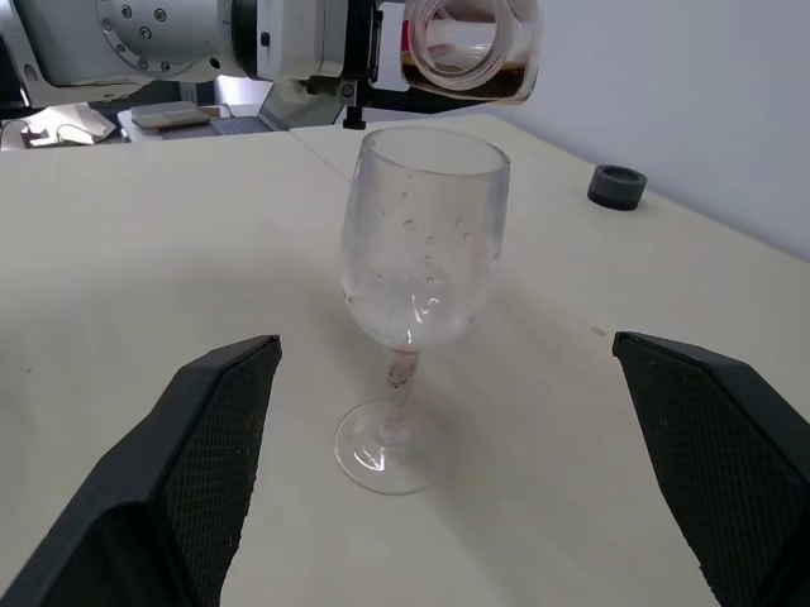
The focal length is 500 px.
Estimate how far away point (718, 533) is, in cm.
7.1
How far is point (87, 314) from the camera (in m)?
0.356
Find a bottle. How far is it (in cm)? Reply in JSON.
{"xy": [482, 66], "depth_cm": 20.3}
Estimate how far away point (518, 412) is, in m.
0.318
